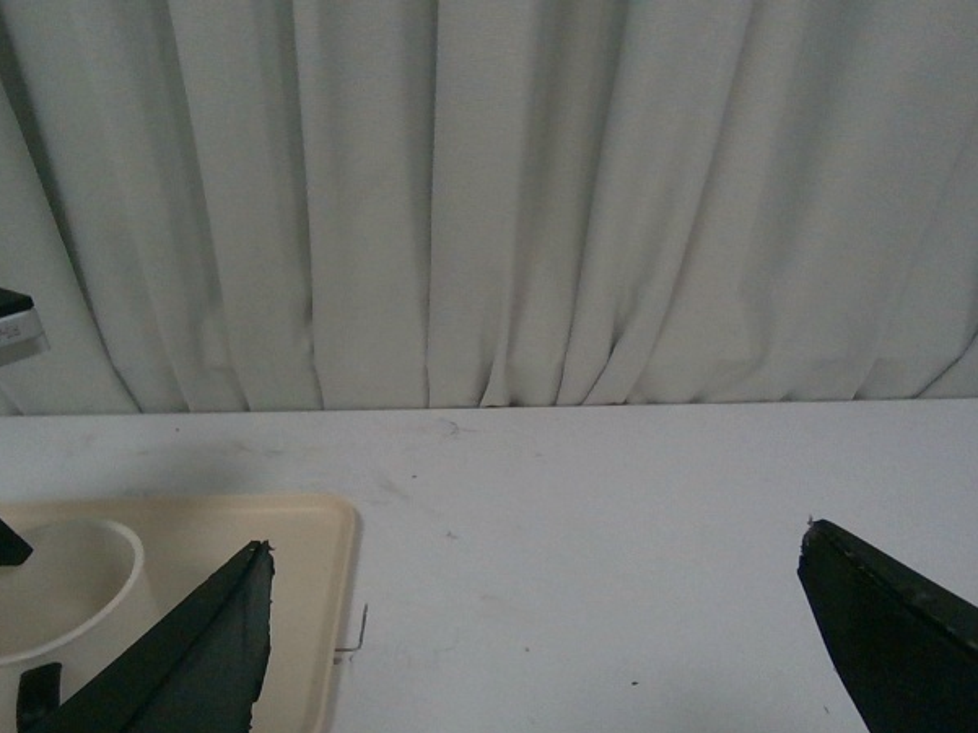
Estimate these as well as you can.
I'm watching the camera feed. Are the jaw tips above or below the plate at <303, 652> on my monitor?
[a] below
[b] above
[b] above
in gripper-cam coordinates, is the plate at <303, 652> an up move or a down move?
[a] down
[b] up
[a] down
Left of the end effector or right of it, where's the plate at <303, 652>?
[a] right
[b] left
[b] left
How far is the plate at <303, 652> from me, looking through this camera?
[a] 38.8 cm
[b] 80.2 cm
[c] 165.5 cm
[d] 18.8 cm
[a] 38.8 cm
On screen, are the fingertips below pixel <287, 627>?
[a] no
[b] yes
[a] no
